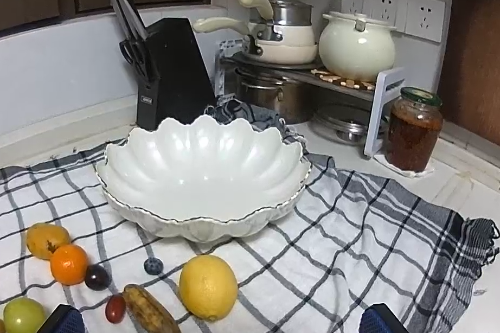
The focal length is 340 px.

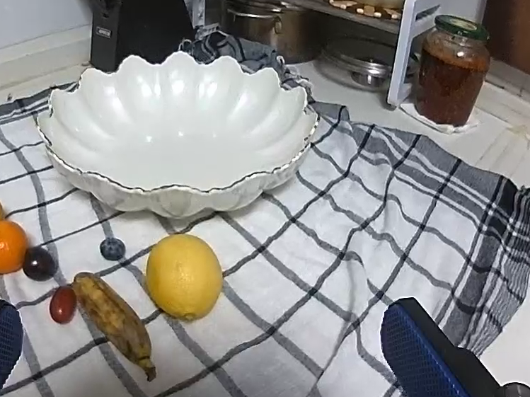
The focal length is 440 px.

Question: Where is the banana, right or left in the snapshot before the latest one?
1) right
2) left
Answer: 2)

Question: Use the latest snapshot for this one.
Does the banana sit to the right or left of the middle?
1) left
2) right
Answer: 1)

